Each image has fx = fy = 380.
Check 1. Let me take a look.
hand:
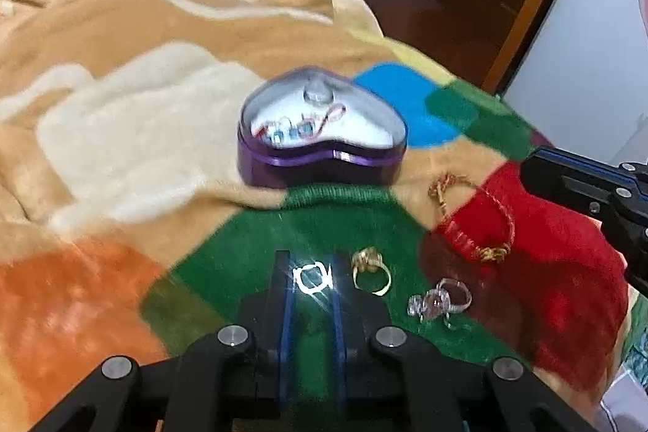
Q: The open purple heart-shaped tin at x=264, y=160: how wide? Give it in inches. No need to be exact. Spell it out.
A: four inches
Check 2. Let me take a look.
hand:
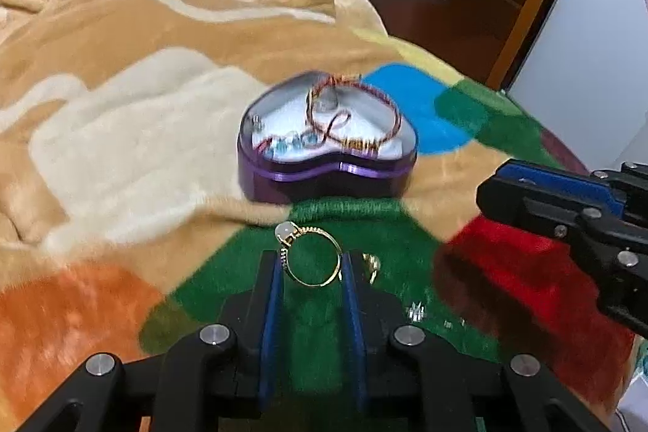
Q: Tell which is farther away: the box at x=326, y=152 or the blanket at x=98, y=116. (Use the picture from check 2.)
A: the blanket
